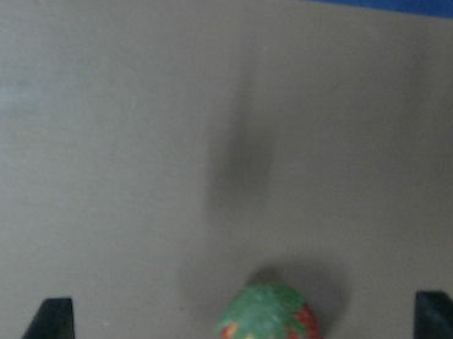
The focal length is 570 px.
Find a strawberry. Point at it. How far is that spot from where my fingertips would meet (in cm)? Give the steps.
Where the fingertips would meet: pixel (240, 309), depth: about 16.0 cm
Strawberry: pixel (267, 328), depth: about 17.2 cm
Forward = object depth - fingertip depth = 17.2 - 16.0 = 1.2 cm
Right of the fingertips: about 0.9 cm
Down from the fingertips: about 1.0 cm
Distance = sqrt(forward^2 + right^2 + down^2) = sqrt(1.2^2 + 0.9^2 + 1.0^2) = 1.8 cm
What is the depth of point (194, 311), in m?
0.200
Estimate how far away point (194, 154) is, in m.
0.185
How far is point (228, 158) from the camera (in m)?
0.184
